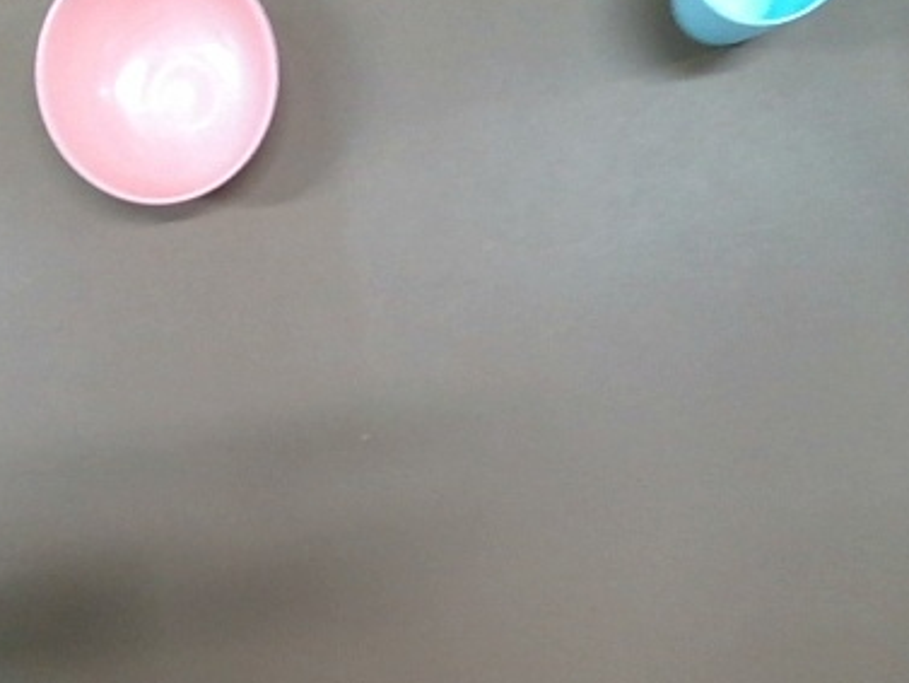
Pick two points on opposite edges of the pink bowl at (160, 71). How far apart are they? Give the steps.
Real size ~ 13.7 cm
Edges: (34, 72), (278, 72)
Apparent size = 278 - 34 = 244 px
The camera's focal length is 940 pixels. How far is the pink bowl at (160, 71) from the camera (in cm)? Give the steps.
Depth = focal length * real size / apparent size = 940 * 13.7 / 244 = 52.8 cm
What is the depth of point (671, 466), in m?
0.557
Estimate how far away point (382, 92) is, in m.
0.534
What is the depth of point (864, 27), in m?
0.497
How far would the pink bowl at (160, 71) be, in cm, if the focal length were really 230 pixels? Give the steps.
Depth = focal length * real size / apparent size = 230 * 13.7 / 244 = 12.9 cm
